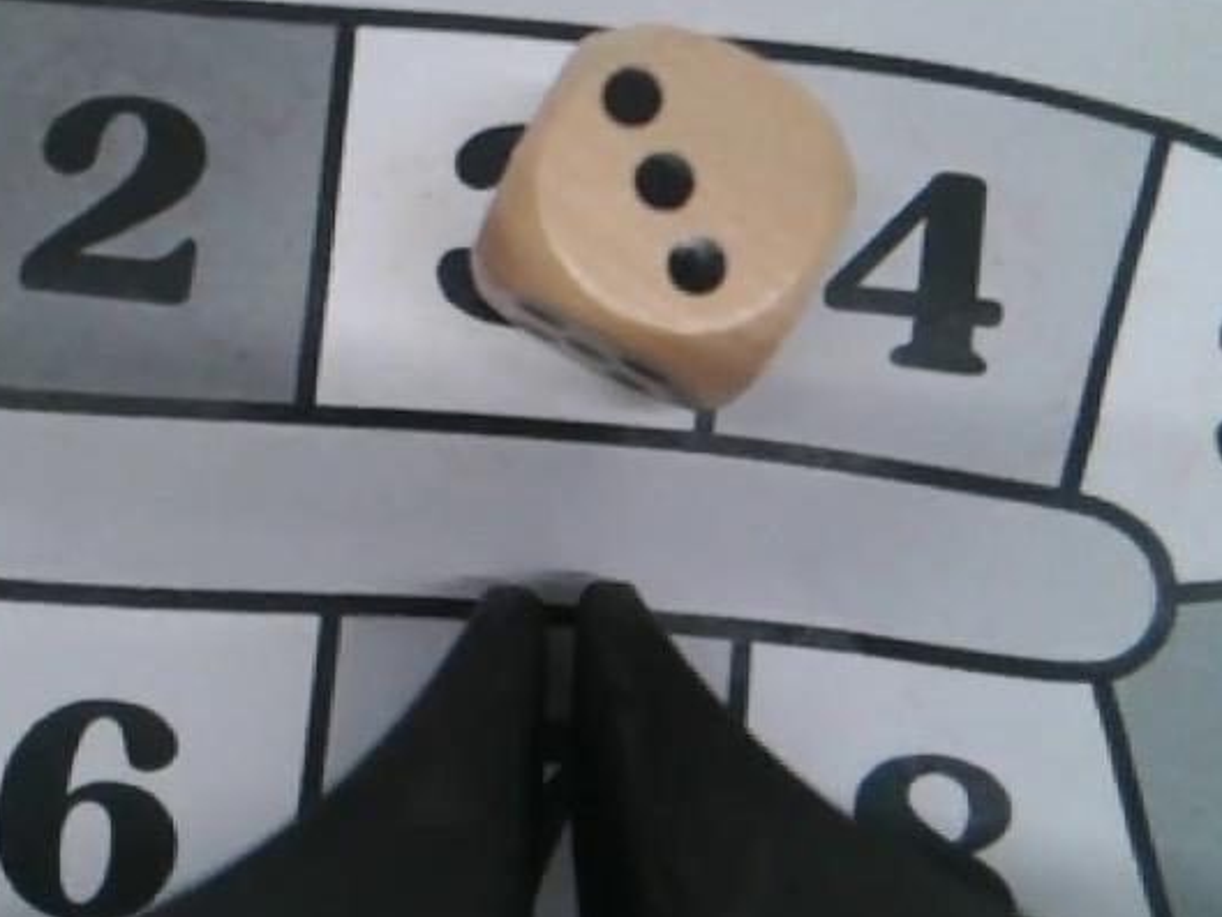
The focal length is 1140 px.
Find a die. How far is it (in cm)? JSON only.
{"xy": [664, 209], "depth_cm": 10.3}
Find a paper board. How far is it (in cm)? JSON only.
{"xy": [135, 502], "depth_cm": 12.7}
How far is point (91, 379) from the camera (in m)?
0.127
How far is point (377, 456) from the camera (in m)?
0.128
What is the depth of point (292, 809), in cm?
12.5
